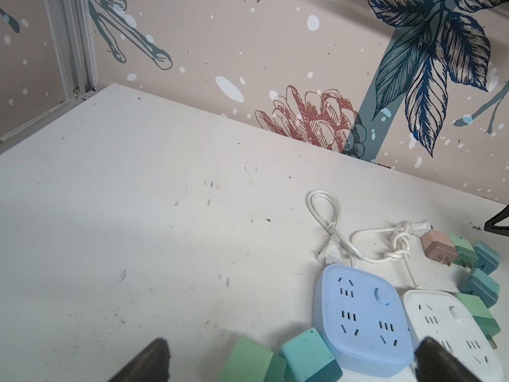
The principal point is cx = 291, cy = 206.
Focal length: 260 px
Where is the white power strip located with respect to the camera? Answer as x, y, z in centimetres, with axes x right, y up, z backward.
(17.0, -12.2, -29.0)
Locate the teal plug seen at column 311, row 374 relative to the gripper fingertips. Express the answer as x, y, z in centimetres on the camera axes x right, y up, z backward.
(1.8, -8.0, -11.5)
